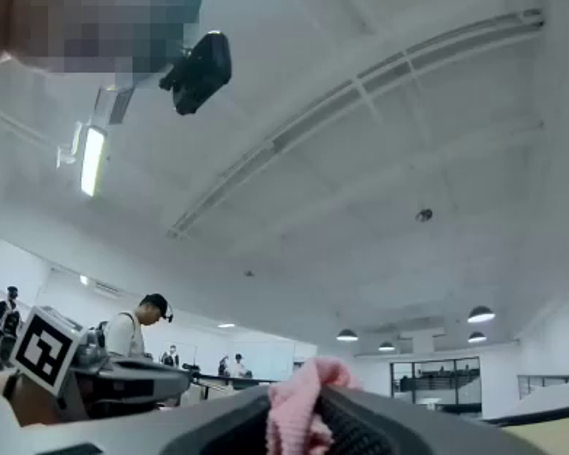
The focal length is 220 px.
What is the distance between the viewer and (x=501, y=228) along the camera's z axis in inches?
104.23

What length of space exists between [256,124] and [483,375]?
737.1cm

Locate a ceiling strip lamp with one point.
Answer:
(95,160)

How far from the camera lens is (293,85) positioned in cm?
183.7

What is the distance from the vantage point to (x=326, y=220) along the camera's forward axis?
343.8cm

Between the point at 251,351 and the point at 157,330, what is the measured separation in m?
2.309

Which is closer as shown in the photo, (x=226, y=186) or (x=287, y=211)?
(x=226, y=186)

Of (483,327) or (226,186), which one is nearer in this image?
(226,186)

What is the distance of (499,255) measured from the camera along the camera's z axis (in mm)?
3001

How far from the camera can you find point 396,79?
158.8 cm

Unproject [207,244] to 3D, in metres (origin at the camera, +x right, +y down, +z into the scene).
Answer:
(-1.478, 0.305, 4.148)

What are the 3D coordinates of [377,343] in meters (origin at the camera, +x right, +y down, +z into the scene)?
(2.784, 3.426, 5.589)

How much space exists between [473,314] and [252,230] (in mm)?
4278

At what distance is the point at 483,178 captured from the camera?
2.236m

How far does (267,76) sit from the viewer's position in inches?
71.41

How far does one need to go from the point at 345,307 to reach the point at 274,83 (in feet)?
17.352

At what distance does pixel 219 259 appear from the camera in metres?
4.174

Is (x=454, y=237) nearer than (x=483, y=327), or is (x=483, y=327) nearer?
(x=454, y=237)
